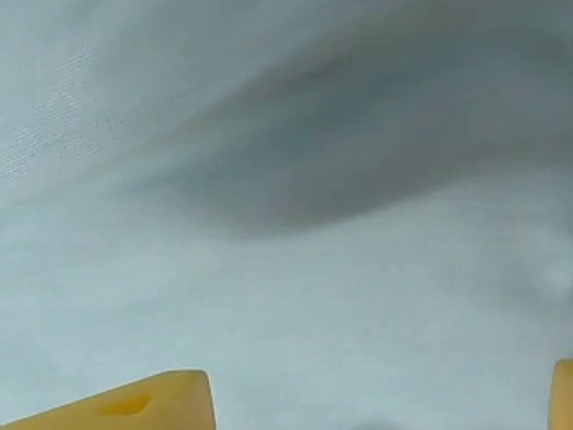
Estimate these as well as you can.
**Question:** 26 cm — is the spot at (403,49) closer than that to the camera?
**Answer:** yes

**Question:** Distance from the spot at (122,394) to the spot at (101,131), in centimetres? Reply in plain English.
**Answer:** The spot at (101,131) and the spot at (122,394) sit about 7.4 cm from each other.

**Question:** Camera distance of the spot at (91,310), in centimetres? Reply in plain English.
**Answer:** Along the camera's viewing axis, the spot at (91,310) is 16.3 cm out.

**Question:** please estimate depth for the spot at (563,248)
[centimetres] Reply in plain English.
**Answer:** Seen from the camera, the spot at (563,248) lies at a depth of 13.5 cm.

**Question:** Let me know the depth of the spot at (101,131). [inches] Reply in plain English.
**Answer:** In camera coordinates, the spot at (101,131) has a depth of 5.8 in.

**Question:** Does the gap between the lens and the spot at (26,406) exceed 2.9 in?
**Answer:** yes

